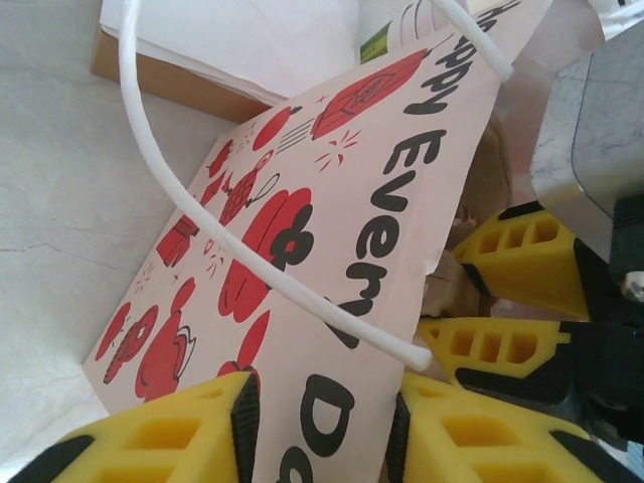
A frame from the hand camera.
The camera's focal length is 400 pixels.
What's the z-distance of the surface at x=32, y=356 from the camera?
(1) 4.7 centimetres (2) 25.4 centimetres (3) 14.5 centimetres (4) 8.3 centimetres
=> 2
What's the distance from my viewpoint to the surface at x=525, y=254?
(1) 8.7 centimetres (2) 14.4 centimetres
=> 2
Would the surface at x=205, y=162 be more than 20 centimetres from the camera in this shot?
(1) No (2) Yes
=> 2
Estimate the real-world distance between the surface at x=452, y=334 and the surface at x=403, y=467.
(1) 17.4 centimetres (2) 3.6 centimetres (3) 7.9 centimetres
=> 3
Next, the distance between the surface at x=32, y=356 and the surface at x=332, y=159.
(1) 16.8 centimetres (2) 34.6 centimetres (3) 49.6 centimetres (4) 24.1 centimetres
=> 4
